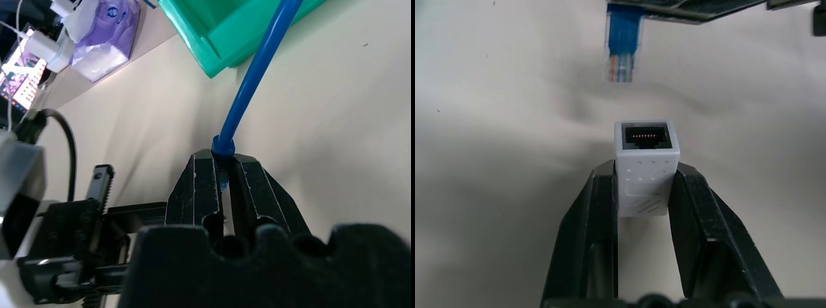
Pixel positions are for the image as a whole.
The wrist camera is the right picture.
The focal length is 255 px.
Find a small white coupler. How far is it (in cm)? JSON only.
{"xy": [646, 168], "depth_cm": 8.3}
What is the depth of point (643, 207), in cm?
9.5
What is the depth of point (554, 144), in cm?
12.3
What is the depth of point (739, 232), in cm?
6.3
